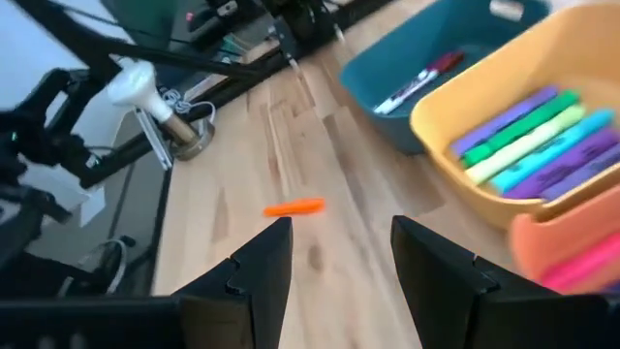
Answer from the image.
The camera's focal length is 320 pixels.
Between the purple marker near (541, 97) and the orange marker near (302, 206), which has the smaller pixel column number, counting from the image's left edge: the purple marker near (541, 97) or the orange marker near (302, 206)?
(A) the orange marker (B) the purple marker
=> A
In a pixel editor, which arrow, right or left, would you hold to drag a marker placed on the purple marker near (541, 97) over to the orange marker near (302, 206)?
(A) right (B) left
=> B
